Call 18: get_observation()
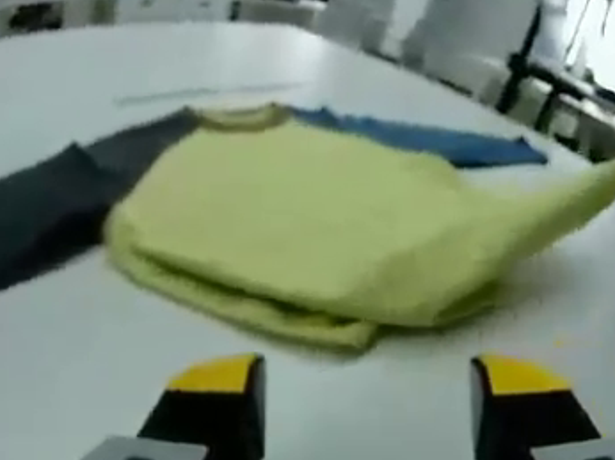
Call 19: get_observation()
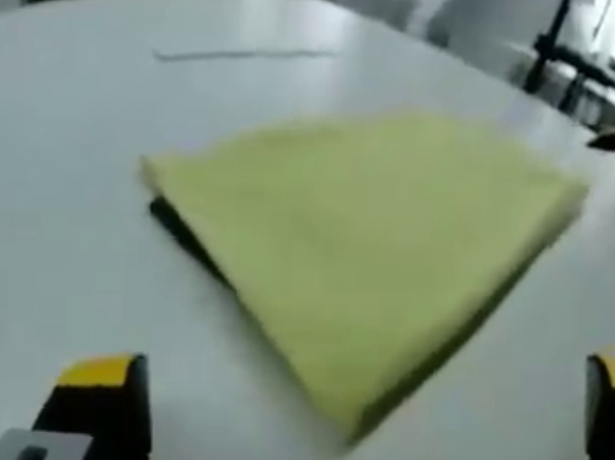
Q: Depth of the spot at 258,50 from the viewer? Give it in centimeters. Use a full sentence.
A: Along the camera's viewing axis, the spot at 258,50 is 49.5 cm out.
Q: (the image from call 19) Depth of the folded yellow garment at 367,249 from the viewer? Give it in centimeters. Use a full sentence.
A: The distance from the camera to the folded yellow garment at 367,249 comes out to 21.7 cm.
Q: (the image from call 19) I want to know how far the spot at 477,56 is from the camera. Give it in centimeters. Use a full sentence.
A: The spot at 477,56 has a depth from the camera of 418.0 cm.
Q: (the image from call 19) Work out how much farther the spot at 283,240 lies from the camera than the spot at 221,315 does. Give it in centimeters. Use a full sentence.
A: Depth-wise, the spot at 283,240 exceeds the spot at 221,315 by 3.8 cm.
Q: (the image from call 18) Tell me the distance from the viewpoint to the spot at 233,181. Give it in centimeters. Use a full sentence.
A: The estimated depth of the spot at 233,181 from the camera is 30.3 cm.
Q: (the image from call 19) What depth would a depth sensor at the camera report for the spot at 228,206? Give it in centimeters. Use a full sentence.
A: From where the picture was taken, the spot at 228,206 is about 22.3 cm away.
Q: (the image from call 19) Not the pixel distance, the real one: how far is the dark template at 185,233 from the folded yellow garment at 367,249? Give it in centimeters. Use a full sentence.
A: The dark template at 185,233 and the folded yellow garment at 367,249 sit about 10.4 cm from each other.
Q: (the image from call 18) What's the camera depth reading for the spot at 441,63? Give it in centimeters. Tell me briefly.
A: The depth at the spot at 441,63 is 423.6 cm.
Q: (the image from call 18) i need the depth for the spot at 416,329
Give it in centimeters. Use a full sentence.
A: The estimated depth of the spot at 416,329 from the camera is 21.3 cm.
